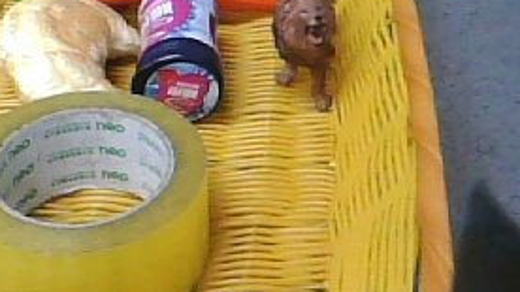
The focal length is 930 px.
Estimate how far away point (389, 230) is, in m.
0.38
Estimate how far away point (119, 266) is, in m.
0.37
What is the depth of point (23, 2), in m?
0.53
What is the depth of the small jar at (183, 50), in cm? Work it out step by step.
Actual size ≈ 4.1 cm
Opposite edges: (142, 50), (217, 50)
Size in pixels = 217 - 142 = 75 px
Depth = focal length · actual size / size in pixels = 930 · 4.1 / 75 = 50.8 cm
